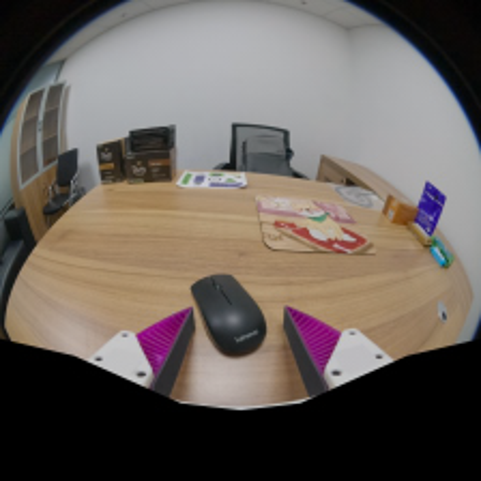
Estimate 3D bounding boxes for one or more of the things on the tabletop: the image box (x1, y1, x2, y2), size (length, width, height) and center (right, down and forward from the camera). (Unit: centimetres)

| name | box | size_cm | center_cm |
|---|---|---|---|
| black computer mouse | [191, 275, 266, 354] | [10.0, 5.4, 3.3] | [-1.5, 7.8, 19.2] |

